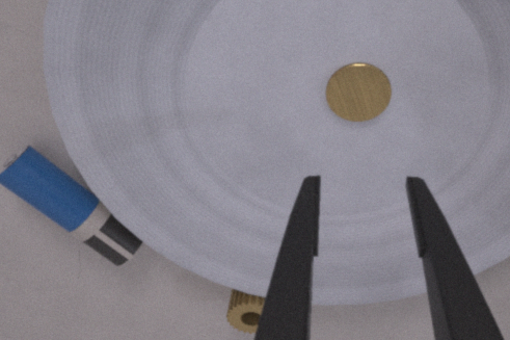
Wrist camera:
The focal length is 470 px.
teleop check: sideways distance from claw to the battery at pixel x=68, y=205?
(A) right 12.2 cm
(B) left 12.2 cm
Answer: B
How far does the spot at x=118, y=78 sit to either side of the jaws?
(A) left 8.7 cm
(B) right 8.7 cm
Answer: A
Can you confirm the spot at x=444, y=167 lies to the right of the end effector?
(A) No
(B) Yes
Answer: B
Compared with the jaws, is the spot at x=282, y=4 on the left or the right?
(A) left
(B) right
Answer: A
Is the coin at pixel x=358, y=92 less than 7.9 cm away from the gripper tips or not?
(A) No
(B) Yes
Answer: B
